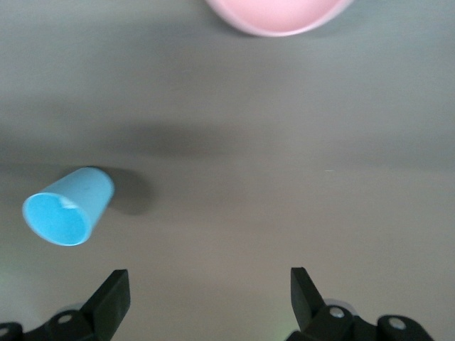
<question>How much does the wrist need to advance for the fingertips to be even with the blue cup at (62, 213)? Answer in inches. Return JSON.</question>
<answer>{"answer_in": 7.4}</answer>
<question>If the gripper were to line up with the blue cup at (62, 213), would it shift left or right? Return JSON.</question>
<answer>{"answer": "left"}</answer>
